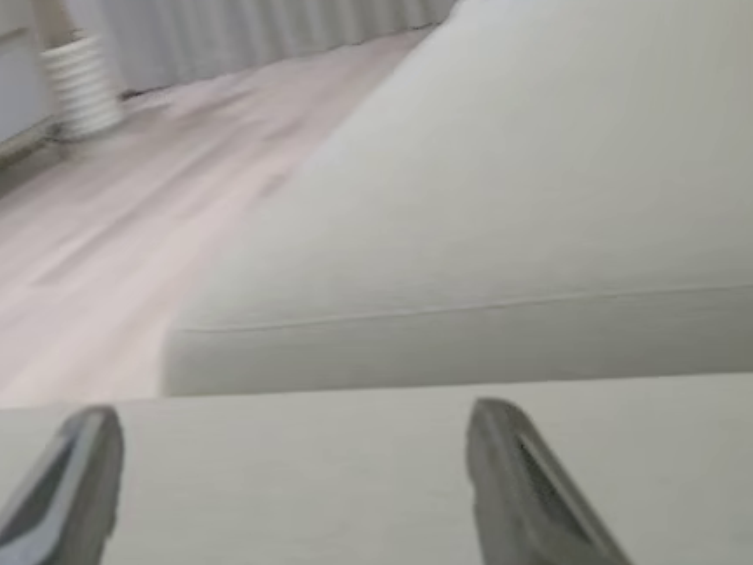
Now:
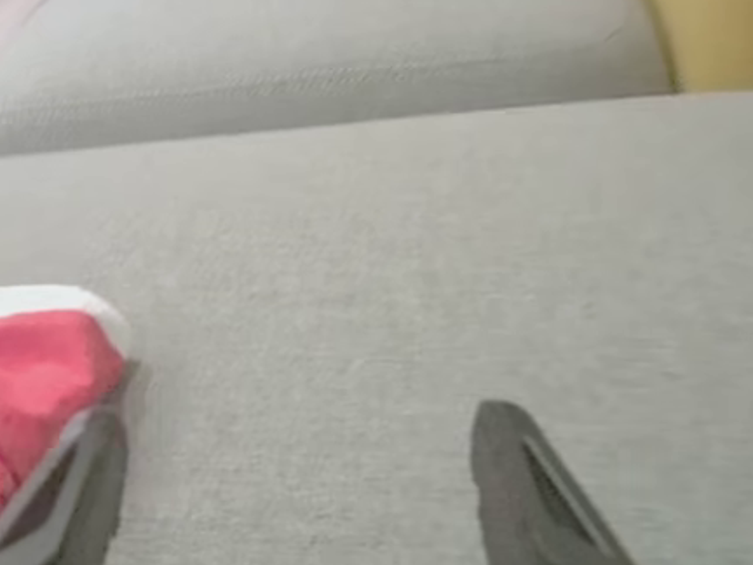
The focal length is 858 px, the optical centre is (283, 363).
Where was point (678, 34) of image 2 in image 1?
out of view
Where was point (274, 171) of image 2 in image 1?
hidden
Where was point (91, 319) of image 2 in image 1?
out of view
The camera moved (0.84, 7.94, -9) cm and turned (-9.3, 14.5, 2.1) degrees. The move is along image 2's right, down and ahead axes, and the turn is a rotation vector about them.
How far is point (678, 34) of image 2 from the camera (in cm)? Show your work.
Same point in image 1: out of view, so can't triangulate
Estimated depth ≈ 60.2 cm
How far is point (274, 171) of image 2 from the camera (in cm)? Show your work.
Same point in image 1: hidden, so can't triangulate
Estimated depth ≈ 41.1 cm
